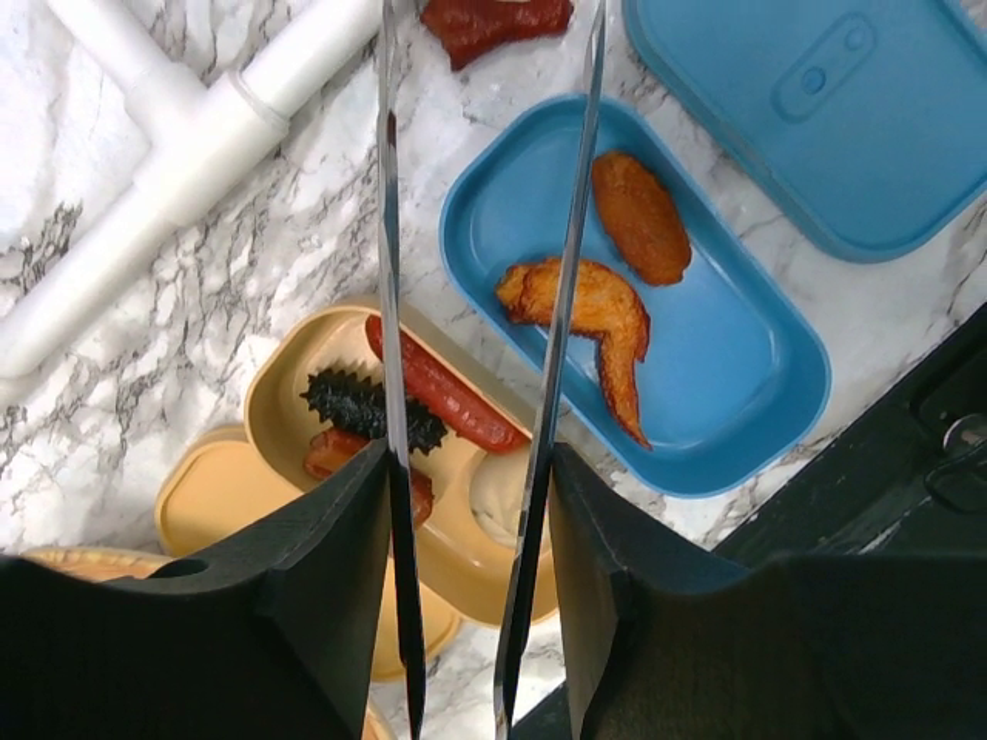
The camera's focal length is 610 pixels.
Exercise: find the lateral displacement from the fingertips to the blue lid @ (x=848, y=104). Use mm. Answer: 161 millimeters to the right
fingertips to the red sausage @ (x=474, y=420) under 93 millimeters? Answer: No
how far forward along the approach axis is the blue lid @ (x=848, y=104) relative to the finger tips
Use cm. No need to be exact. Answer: 18 centimeters
